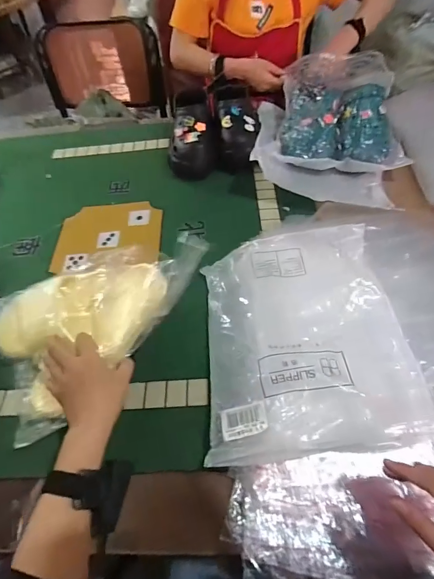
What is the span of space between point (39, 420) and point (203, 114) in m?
0.663

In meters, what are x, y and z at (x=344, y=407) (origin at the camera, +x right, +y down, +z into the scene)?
(0.153, 0.142, 0.430)

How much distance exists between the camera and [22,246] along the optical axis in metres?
0.714

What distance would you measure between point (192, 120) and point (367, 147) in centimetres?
36.7

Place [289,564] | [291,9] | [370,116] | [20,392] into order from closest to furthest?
[289,564]
[20,392]
[370,116]
[291,9]

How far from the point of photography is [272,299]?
527mm

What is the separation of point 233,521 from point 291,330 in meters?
0.242

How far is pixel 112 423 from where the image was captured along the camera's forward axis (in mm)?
421

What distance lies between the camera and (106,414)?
42.0 centimetres

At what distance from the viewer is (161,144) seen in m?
0.878

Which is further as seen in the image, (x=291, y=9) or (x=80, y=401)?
(x=291, y=9)

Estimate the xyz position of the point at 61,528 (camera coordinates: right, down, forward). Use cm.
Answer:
(-14.6, 22.4, 33.8)

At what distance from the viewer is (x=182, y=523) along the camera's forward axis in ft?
1.374

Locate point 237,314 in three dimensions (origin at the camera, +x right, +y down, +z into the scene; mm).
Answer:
(30, 37, 527)

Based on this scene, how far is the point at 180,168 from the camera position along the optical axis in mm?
782

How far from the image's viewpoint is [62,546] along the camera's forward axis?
33.1 cm

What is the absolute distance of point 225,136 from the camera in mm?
764

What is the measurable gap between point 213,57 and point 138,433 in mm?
885

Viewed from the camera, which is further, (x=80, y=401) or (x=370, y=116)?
(x=370, y=116)

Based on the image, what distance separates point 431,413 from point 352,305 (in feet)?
0.530

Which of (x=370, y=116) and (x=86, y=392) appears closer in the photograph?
(x=86, y=392)

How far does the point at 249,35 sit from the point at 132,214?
1.787ft

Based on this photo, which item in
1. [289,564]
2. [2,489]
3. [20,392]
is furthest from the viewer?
[20,392]
